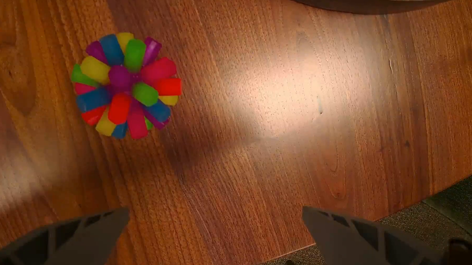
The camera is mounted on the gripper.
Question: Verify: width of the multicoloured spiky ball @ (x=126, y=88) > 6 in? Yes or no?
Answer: no

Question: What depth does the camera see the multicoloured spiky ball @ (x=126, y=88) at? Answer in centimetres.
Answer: 15.4

